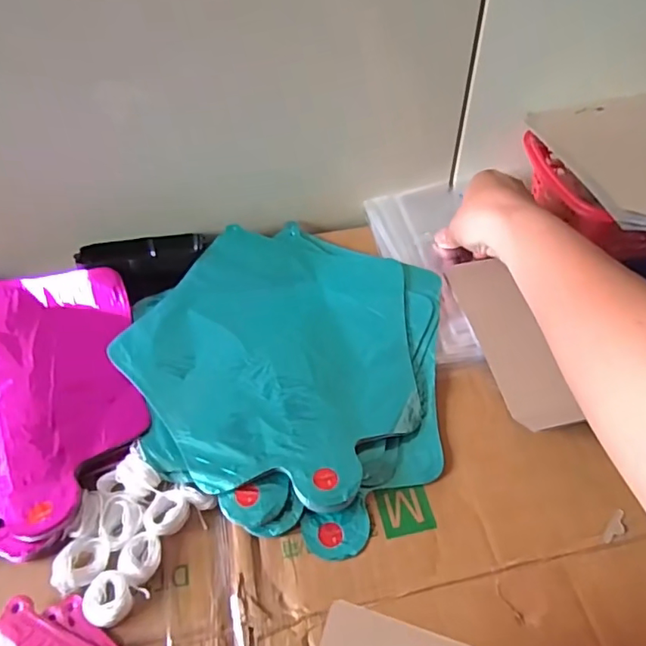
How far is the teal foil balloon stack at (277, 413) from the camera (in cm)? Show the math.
Edge pixels: (108, 355), (437, 355)
Actual size ≈ 25.3 cm
Size in the image = 437 - 108 = 329 px
Focal length ≈ 540 px
Distance from the camera = focal length * actual size / size in the image = 540 * 25.3 / 329 = 41.5 cm
